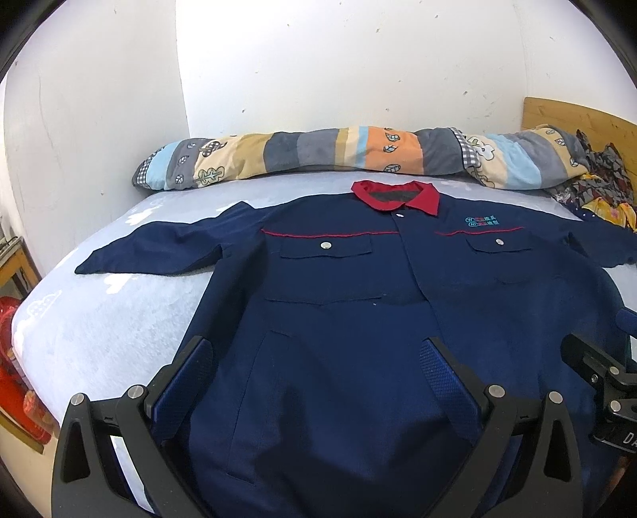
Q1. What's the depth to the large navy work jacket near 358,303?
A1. 0.242 m.

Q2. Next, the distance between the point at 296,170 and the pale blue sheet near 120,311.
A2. They're about 0.641 m apart.

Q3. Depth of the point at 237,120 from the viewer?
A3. Approximately 1.097 m.

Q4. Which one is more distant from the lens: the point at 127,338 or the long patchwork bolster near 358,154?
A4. I'd go with the long patchwork bolster near 358,154.

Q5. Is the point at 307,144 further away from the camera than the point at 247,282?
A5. yes

